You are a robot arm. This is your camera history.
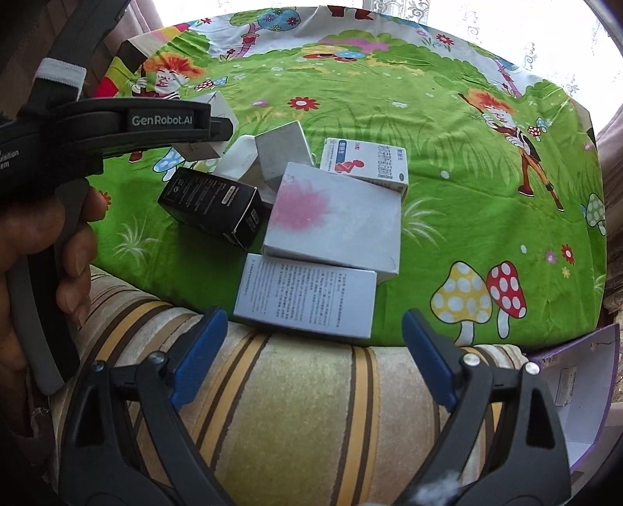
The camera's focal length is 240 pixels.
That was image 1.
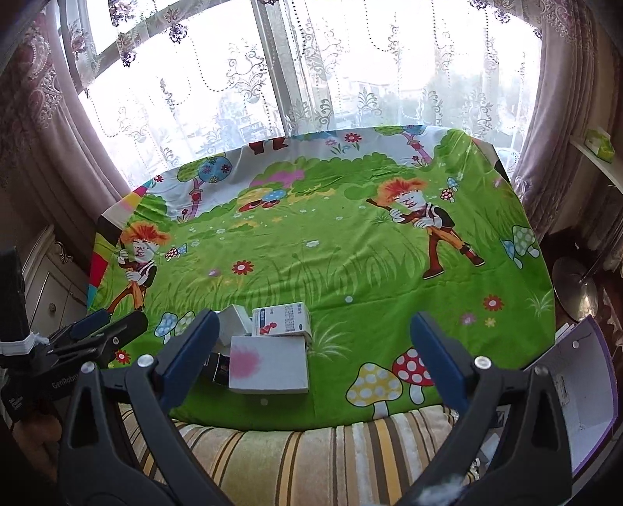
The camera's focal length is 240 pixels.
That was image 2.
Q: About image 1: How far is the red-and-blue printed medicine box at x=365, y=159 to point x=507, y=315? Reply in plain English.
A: roughly 18.8 cm
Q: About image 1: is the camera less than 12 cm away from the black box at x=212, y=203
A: Nope
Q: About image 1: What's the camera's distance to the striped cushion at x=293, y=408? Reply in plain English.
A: The depth is 9.0 cm.
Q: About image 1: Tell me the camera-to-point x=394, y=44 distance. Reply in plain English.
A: Roughly 35.0 cm.
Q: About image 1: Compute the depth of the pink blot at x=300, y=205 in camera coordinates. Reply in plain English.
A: The camera is 15.3 cm from the pink blot at x=300, y=205.
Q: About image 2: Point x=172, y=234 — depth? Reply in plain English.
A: 50.9 cm from the camera.
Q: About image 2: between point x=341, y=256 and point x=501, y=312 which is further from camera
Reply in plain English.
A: The farther one is point x=341, y=256.
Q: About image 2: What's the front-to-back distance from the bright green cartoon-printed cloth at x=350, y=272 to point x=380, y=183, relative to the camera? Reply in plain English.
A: Just about 14.7 cm.
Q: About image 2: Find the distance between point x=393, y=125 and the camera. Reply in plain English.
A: It's roughly 62.0 cm from the lens.
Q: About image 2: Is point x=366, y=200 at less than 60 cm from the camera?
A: Yep
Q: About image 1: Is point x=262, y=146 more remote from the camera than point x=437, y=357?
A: Yep
